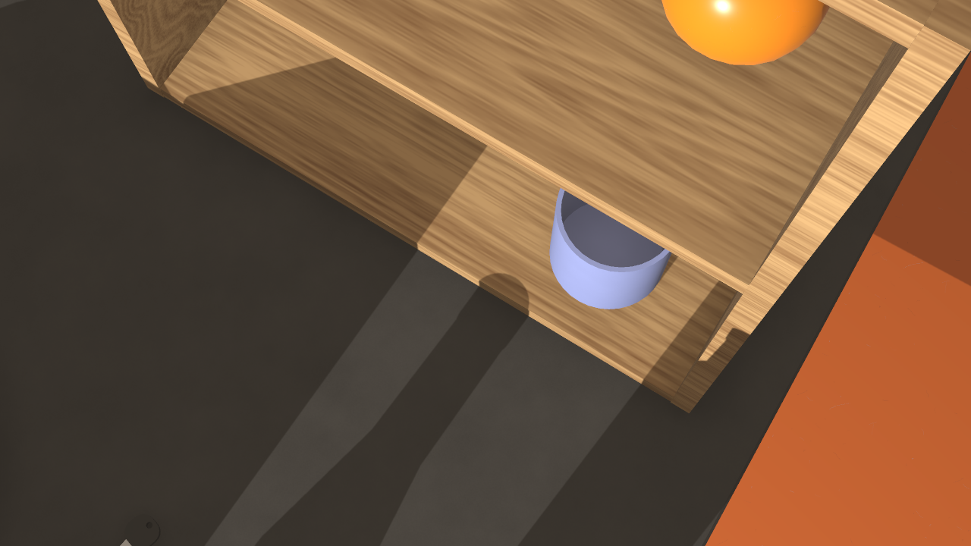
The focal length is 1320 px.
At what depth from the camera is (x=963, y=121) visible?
1.876 metres

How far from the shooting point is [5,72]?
900 mm

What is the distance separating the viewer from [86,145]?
2.900ft

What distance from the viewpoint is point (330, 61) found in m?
0.887

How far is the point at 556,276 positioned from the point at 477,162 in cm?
9.4

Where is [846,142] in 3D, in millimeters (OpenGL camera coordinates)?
(117, 42, -427)

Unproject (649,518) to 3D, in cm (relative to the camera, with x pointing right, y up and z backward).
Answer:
(10.1, -15.1, -81.1)

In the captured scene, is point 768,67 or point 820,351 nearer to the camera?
point 768,67

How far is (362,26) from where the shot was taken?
2.044 ft

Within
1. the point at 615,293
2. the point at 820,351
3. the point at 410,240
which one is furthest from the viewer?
the point at 820,351

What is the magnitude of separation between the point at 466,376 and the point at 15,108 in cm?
35.8

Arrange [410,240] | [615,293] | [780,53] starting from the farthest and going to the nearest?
[410,240], [615,293], [780,53]

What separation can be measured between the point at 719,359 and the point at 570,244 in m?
0.117

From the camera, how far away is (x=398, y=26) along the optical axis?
2.043 ft

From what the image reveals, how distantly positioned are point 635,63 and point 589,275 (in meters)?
0.191

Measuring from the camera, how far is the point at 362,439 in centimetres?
82.6

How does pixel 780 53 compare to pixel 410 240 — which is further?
pixel 410 240

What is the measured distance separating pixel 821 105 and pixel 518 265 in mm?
279

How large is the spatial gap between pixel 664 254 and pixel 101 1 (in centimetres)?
36.3

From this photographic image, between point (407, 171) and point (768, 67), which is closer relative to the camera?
point (768, 67)

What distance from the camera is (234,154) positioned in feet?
2.894

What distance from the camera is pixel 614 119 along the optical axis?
0.609 m

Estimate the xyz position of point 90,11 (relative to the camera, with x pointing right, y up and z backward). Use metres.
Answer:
(-0.274, 0.181, -0.913)
